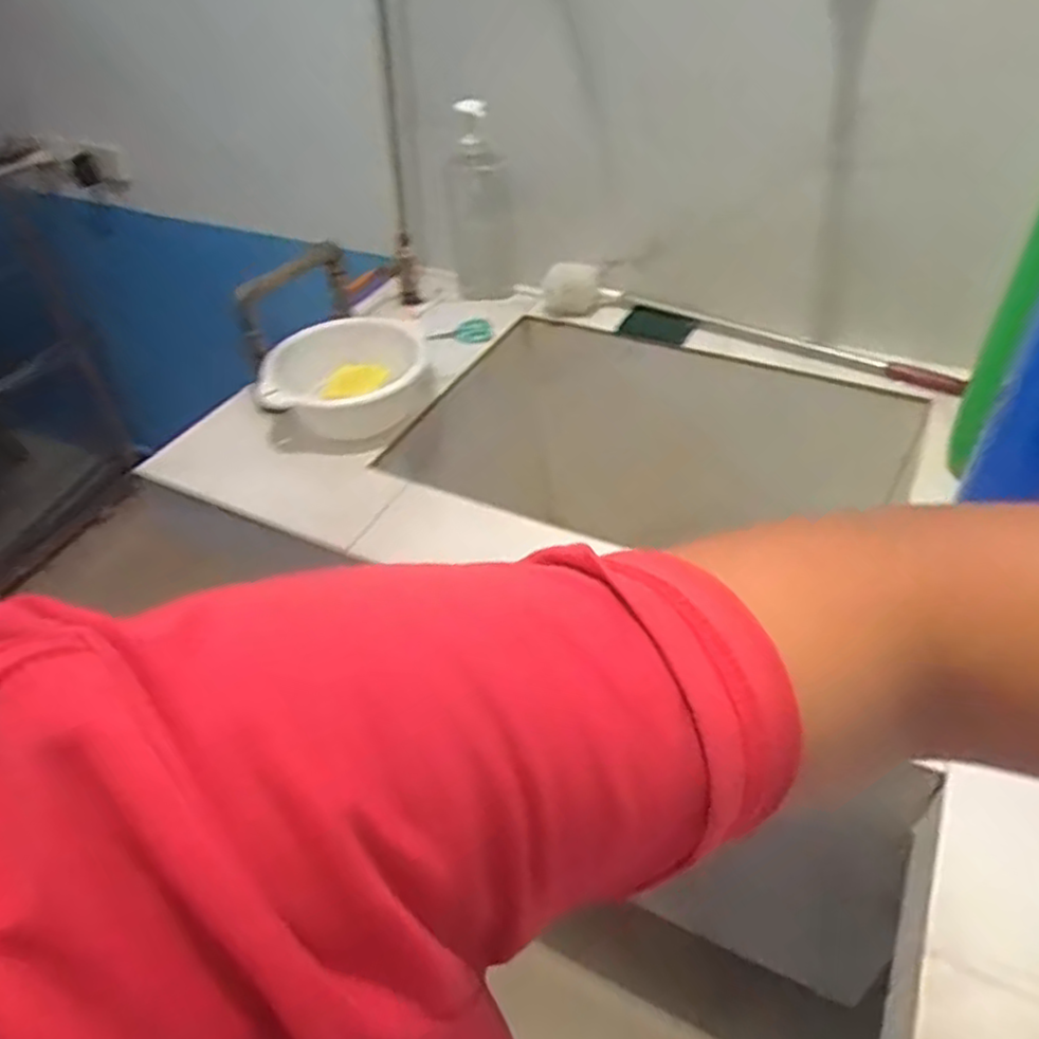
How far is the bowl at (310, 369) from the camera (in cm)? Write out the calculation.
Opposite edges: (256, 379), (430, 379)
Actual span ≈ 22.8 cm
Span in pixels = 430 - 256 = 174 px
Focal length ≈ 780 px
Distance from the camera = focal length · actual span / span in pixels = 780 · 22.8 / 174 = 102.2 cm
